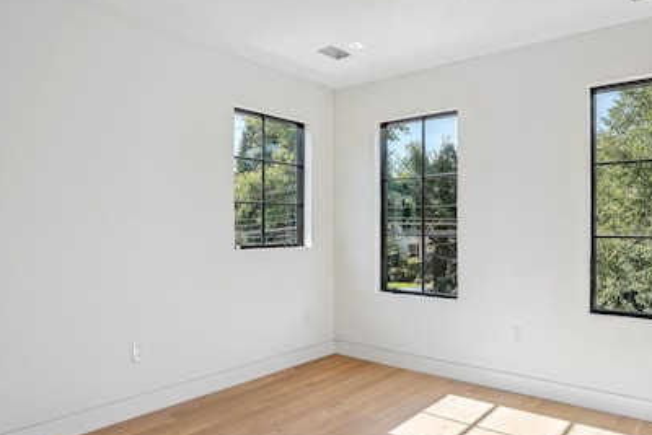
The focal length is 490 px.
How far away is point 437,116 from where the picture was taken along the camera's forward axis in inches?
173

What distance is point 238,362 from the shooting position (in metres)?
4.17

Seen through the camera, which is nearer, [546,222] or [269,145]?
[546,222]

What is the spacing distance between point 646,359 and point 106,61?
4.14 m

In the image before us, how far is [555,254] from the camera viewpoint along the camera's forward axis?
3500 millimetres

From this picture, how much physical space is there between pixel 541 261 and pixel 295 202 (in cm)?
236

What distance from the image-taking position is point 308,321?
4.83 metres

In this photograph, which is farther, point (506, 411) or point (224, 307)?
point (224, 307)

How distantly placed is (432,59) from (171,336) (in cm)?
306

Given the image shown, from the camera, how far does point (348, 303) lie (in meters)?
4.97

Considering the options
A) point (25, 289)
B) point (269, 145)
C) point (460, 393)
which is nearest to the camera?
point (25, 289)

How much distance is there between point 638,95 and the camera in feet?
10.9

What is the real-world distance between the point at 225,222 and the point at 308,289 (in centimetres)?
118

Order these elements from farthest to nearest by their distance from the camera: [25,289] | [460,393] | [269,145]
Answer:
[269,145], [460,393], [25,289]

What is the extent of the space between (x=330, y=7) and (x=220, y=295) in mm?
2346

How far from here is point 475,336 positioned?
3967 mm

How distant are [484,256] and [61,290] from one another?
3046mm

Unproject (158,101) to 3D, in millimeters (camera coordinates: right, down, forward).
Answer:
(-1193, -834, 3708)

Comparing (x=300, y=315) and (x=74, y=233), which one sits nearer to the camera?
(x=74, y=233)

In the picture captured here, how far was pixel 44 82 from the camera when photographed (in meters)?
3.16

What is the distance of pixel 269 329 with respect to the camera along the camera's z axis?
14.6 feet

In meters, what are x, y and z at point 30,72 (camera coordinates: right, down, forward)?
(-1.73, -0.85, 3.10)

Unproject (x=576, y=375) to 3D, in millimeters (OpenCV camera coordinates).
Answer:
(1848, 1168, 3378)
